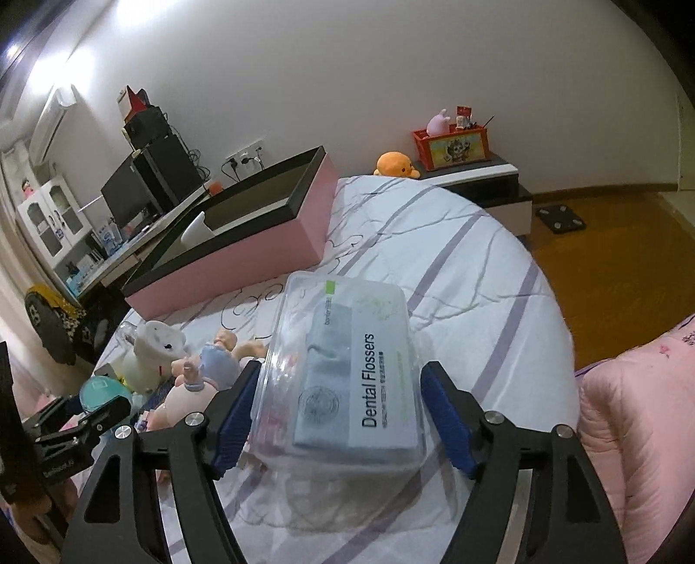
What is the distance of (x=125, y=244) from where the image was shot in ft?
4.582

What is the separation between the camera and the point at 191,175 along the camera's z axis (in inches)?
45.74

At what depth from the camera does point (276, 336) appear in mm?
104

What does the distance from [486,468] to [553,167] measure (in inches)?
68.61

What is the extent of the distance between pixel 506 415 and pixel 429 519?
5.1 cm

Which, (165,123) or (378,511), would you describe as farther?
(165,123)

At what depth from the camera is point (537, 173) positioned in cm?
109.8

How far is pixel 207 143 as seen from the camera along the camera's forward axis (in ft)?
3.787

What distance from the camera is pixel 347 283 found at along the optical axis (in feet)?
0.415

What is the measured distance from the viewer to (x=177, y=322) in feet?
0.824

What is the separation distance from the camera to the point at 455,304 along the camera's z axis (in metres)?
0.136

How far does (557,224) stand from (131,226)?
105.14 inches

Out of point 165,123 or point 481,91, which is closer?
point 481,91

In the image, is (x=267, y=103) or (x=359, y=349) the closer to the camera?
(x=359, y=349)

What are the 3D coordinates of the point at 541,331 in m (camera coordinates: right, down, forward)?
(0.098, 0.017, 0.104)

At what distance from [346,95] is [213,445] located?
1.355m

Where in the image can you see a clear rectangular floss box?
(348, 373)

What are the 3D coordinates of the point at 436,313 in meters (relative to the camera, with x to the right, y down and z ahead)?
(0.051, 0.009, 0.137)
